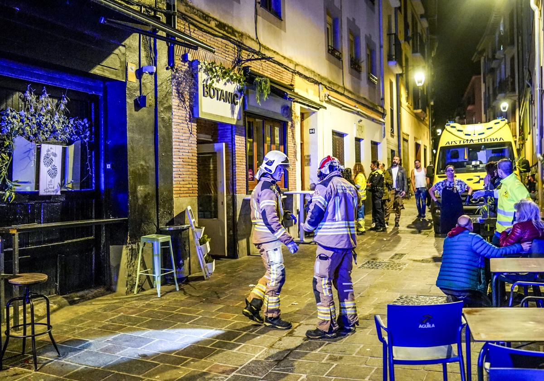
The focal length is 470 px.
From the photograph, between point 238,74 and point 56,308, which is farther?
point 238,74

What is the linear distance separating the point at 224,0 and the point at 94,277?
6072 mm

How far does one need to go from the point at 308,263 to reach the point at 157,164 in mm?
3517

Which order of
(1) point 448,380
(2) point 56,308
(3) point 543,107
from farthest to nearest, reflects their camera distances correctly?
(3) point 543,107, (2) point 56,308, (1) point 448,380

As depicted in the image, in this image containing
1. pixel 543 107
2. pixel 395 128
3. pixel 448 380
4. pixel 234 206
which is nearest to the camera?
pixel 448 380

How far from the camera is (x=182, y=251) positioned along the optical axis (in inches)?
314

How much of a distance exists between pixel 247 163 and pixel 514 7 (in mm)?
19937

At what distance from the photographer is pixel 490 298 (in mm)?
5973

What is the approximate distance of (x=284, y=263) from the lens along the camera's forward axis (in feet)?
30.7

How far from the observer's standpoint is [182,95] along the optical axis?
27.9 feet

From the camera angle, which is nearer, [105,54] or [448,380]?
[448,380]

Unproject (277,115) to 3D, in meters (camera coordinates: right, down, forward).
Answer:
(0.14, -1.86, 11.74)

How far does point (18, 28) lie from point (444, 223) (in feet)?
28.8

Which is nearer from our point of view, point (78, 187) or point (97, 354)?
point (97, 354)

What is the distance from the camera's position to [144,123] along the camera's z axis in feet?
25.2

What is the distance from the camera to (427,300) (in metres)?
6.32

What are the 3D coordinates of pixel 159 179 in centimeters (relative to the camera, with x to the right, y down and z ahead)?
(-187, -18, 792)

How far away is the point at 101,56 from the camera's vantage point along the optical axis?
6934mm

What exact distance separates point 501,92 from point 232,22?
24.9m

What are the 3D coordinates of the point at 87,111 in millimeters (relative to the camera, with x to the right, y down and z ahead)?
(-2840, -1219, 7312)

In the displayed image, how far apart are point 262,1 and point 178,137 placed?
516 centimetres

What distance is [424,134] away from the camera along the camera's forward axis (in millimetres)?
37094

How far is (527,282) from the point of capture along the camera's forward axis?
171 inches
